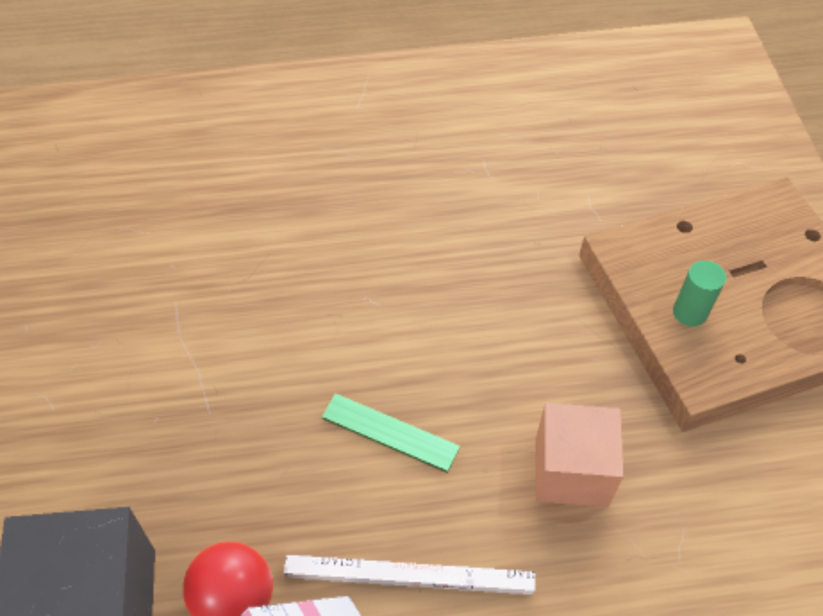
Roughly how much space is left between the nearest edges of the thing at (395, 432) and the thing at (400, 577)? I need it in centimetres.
5.4
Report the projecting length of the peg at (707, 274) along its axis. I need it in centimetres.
3.5
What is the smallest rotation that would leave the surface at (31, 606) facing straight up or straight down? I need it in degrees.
0
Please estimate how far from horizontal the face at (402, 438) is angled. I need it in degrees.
1
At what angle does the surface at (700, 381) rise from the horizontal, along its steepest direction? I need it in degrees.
0
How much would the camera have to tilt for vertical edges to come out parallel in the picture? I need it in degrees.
55
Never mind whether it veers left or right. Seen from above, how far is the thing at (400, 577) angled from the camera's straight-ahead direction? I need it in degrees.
88
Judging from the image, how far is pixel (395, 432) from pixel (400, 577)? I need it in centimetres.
8.2
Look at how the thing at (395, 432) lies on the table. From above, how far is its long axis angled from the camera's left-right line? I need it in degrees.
25
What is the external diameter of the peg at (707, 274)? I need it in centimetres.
2.0
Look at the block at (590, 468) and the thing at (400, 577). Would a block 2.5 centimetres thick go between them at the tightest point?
yes
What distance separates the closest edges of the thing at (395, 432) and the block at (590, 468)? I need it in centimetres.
4.1
